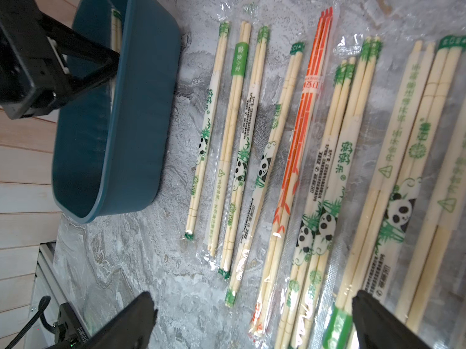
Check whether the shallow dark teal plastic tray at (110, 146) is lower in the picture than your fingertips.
No.

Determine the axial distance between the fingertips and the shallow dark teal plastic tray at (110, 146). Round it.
Roughly 11 centimetres.

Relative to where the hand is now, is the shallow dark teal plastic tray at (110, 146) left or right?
The shallow dark teal plastic tray at (110, 146)? left.

